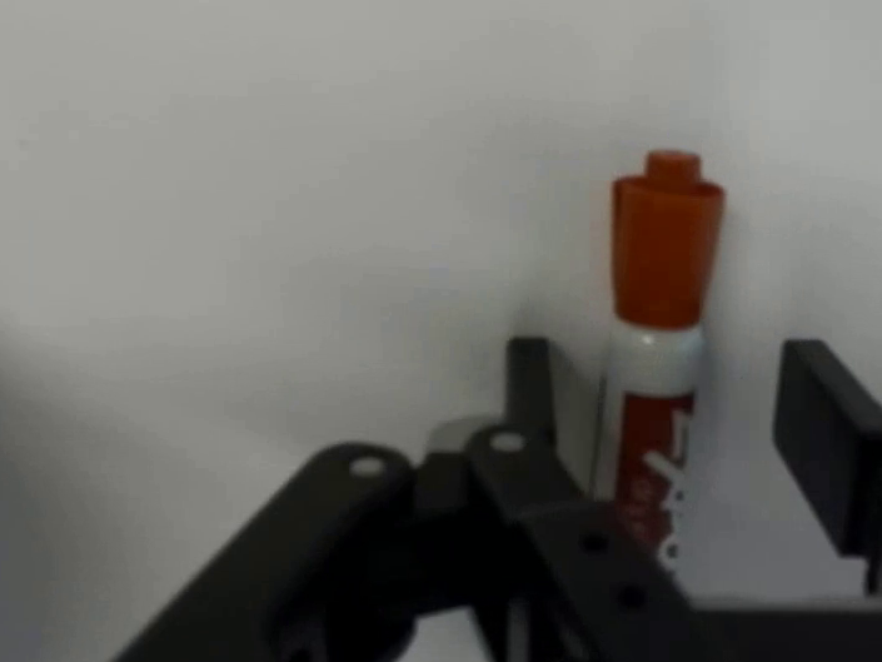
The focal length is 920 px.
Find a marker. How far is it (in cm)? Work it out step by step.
Position in the image: (664, 200)
Endpoints: (608, 351), (701, 363)
Size in the image = sqrt((701 - 608)**2 + (363 - 351)**2) = 94 px
True size ~ 1.6 cm
Depth = focal length * true size / size in the image = 920 * 1.6 / 94 = 15.7 cm
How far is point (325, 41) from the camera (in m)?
0.15
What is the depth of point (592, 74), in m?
0.16
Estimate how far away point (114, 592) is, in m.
0.17
